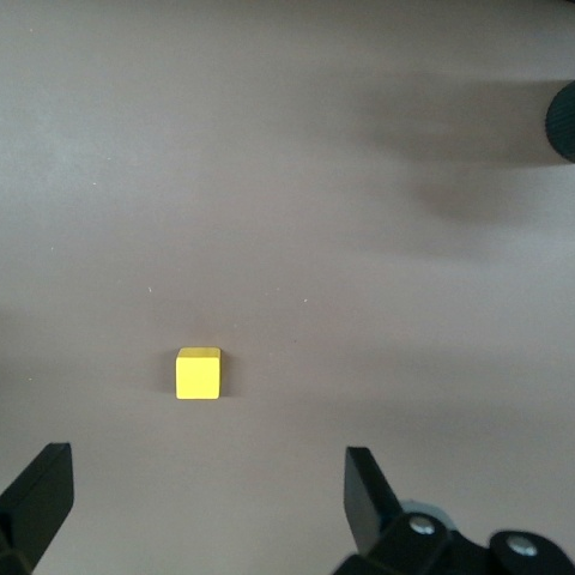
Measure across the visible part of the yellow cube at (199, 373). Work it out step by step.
Physical span ≈ 5.2 cm
Edge pixels: (175, 373), (221, 373)
Span in pixels = 221 - 175 = 46 px
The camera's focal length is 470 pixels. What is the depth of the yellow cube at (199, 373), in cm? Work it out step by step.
Depth = focal length · physical span / span in pixels = 470 · 5.2 / 46 = 53.1 cm
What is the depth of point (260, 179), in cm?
54.9
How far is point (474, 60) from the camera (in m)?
0.528
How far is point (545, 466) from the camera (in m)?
0.591
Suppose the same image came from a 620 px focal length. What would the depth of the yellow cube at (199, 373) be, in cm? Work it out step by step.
Depth = focal length · physical span / span in pixels = 620 · 5.2 / 46 = 70.1 cm
